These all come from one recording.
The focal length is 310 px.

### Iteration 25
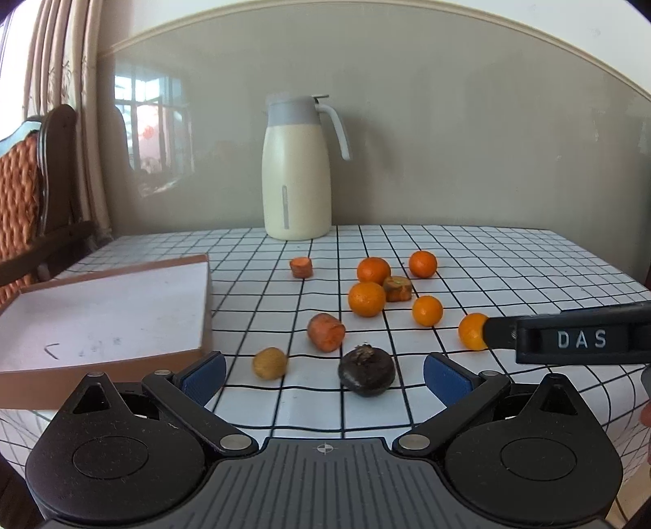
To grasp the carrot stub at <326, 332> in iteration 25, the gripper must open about 34 mm.

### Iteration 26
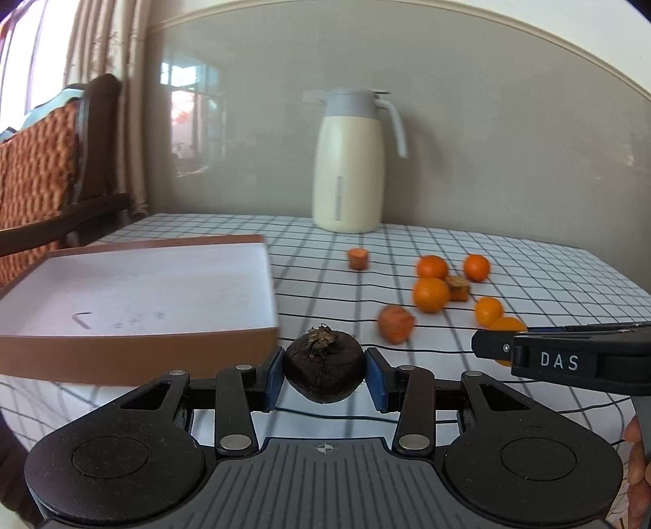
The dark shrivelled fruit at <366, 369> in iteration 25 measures 42 mm across.
